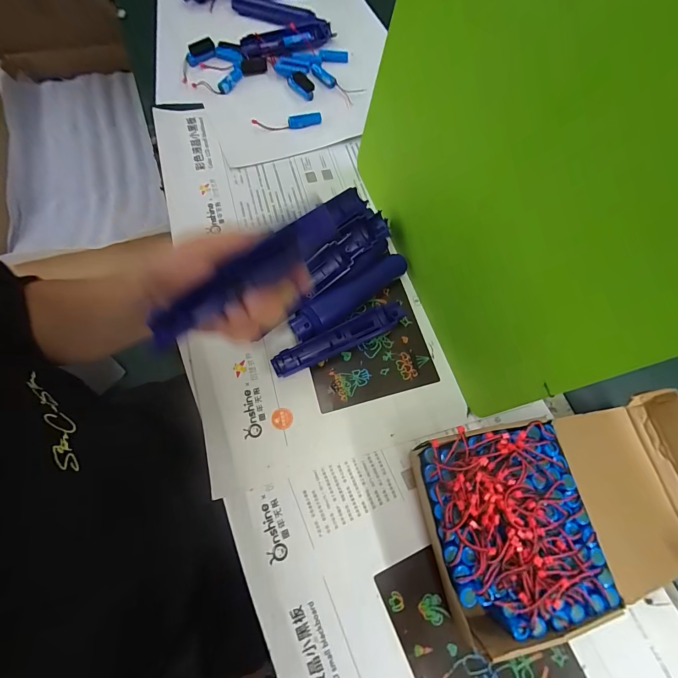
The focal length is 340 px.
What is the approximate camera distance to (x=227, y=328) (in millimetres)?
256

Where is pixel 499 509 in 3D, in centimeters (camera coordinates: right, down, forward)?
(13.9, 14.8, 29.3)

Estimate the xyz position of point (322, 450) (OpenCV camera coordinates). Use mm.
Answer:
(-18, 119, 361)

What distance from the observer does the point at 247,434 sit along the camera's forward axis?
1.175ft

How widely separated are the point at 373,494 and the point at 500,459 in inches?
5.17

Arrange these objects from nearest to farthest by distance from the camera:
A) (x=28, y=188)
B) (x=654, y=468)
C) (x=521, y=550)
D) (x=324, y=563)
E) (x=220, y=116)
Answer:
1. (x=521, y=550)
2. (x=324, y=563)
3. (x=654, y=468)
4. (x=220, y=116)
5. (x=28, y=188)

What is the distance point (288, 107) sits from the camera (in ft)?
1.70

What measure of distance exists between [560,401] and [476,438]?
147mm

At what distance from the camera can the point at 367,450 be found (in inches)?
14.40

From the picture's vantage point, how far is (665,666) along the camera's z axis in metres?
0.31

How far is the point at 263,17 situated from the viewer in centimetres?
58.5

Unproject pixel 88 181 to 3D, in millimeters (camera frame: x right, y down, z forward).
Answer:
(-456, -286, 613)

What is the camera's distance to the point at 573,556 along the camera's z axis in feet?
0.96

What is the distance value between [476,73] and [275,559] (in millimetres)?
599

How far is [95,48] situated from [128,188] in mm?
274

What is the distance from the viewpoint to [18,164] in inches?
23.84

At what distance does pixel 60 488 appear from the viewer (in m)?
0.36

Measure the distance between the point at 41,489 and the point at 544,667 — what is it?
0.52 meters

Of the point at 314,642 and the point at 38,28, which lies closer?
the point at 314,642

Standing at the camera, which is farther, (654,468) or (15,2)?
(15,2)

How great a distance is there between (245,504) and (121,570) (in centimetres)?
17.1

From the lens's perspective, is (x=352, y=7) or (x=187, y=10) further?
(x=352, y=7)

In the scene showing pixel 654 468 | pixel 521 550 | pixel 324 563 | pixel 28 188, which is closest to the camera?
pixel 521 550
